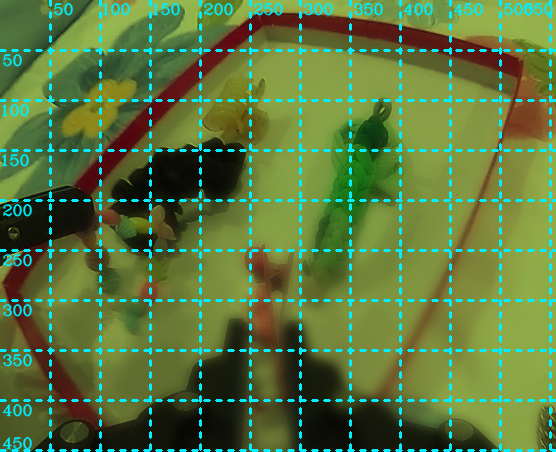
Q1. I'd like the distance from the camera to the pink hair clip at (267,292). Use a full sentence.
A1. The distance from the camera to the pink hair clip at (267,292) is 5.0 inches.

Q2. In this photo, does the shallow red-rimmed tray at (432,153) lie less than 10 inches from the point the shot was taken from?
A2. yes

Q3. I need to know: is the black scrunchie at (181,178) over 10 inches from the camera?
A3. no

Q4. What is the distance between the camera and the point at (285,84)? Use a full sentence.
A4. The range from the camera to the point at (285,84) is 9.7 inches.

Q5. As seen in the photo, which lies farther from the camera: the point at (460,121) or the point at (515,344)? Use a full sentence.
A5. Ranking the point at (460,121) and the point at (515,344) by depth, the farther comes out as the point at (460,121).

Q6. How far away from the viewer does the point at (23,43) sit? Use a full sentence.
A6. The range from the camera to the point at (23,43) is 14.9 inches.

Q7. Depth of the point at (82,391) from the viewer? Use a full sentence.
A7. The distance between the lens and the point at (82,391) is 6.2 inches.

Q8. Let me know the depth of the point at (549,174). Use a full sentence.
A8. The point at (549,174) is at a depth of 6.1 inches.

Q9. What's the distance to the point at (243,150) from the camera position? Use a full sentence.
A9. The estimated depth of the point at (243,150) from the camera is 8.0 inches.

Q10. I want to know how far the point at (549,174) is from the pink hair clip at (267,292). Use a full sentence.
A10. The actual distance between the point at (549,174) and the pink hair clip at (267,292) is close to 6.2 inches.

